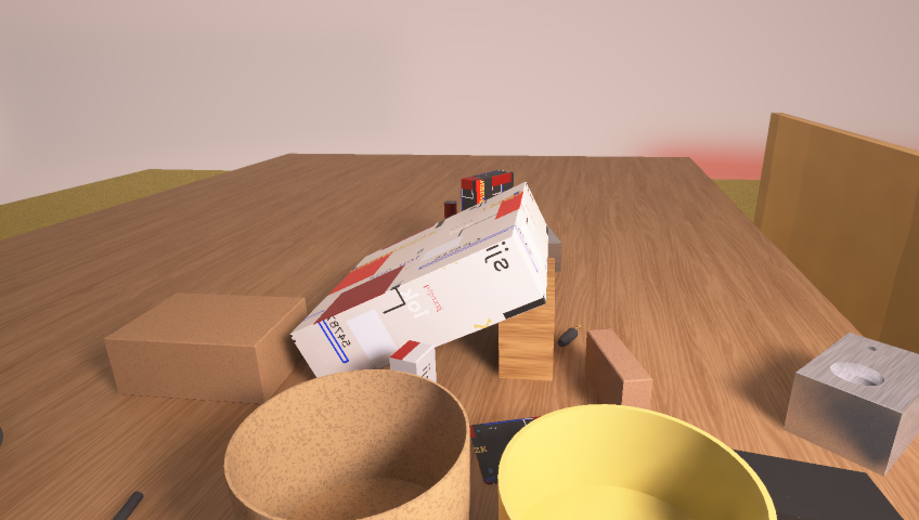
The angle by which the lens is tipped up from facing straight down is 70°.
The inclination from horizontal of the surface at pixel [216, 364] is 90°.
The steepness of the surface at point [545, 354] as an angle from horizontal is 90°.
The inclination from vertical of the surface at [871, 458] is 0°.
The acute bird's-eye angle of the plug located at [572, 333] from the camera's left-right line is 54°.
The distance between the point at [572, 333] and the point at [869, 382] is 200 millimetres.
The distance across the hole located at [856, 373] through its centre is 27 millimetres.
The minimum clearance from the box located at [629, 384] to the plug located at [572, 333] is 38 millimetres.
